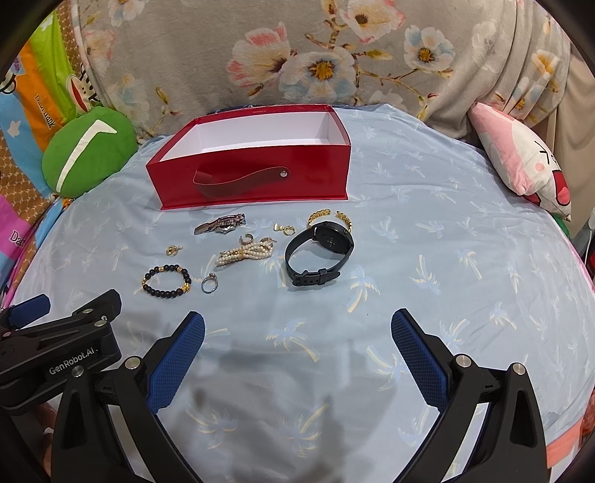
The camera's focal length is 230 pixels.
Estimate the camera's range to the black smartwatch at pixel (x=318, y=257). Reply in plain English. The black smartwatch at pixel (x=318, y=257) sits about 10.9 in away.
Estimate the camera's range to the open red box at pixel (x=252, y=178). Reply in plain English. The open red box at pixel (x=252, y=178) sits about 12.2 in away.
Estimate the camera's range to the silver watch at pixel (x=219, y=224). Reply in plain English. The silver watch at pixel (x=219, y=224) sits about 12.3 in away.
Estimate the camera's range to the floral blanket at pixel (x=316, y=56). Reply in plain English. The floral blanket at pixel (x=316, y=56) sits about 17.8 in away.
